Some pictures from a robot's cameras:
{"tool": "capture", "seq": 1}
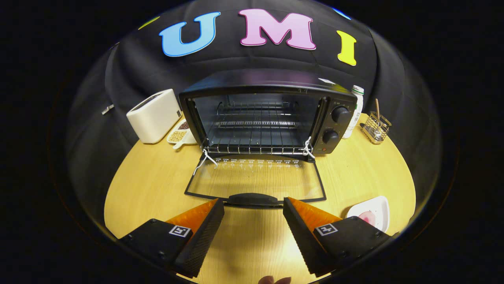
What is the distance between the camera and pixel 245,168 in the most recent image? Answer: 303 mm
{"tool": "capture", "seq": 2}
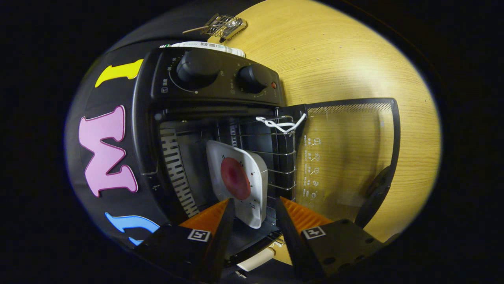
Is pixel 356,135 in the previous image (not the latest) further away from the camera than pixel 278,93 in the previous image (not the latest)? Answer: Yes
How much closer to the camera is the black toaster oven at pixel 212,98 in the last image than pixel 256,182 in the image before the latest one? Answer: 179 mm
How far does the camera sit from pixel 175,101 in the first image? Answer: 426 mm
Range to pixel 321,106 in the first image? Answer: 204 mm
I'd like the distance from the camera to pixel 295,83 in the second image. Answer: 180 mm
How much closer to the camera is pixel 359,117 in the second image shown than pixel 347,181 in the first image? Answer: 121 mm
